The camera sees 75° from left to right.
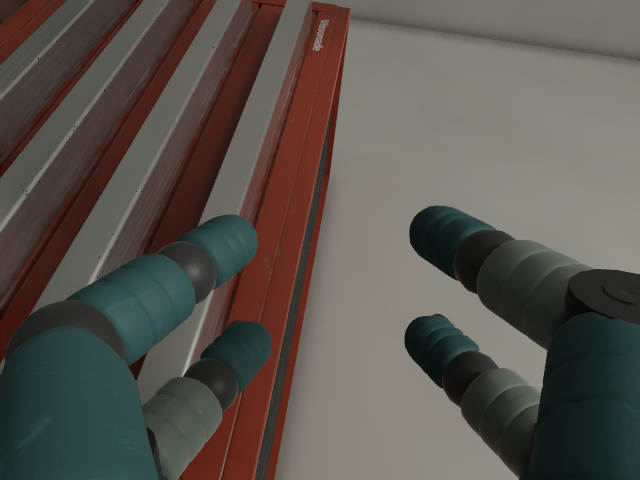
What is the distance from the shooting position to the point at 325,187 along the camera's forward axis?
73.1 centimetres

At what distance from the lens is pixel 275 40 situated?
15.62 inches

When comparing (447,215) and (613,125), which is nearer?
(447,215)

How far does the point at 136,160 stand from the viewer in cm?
29.7

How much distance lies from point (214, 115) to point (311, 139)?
0.092 metres

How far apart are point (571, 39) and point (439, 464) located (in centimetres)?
109.7

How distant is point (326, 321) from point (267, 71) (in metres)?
0.371

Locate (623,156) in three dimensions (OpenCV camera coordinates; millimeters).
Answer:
(637, -175, 875)

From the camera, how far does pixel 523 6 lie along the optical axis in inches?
40.68

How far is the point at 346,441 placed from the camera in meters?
0.527

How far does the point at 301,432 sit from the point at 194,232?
49.0cm

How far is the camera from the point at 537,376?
59.2 cm

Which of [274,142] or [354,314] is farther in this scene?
[354,314]

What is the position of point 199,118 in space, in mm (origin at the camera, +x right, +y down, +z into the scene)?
(-107, -108, 371)

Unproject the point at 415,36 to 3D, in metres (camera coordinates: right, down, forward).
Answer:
(0.250, -0.532, 1.091)

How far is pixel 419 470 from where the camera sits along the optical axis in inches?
20.22

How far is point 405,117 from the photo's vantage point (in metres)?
0.899

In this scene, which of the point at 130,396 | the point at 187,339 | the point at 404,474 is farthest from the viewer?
the point at 404,474

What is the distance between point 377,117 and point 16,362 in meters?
0.892

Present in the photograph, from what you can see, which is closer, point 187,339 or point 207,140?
point 187,339

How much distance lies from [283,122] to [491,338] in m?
0.451

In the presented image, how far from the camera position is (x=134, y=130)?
36.3 centimetres

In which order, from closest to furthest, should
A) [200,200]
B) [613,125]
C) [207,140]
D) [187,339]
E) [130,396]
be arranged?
[130,396] < [187,339] < [200,200] < [207,140] < [613,125]
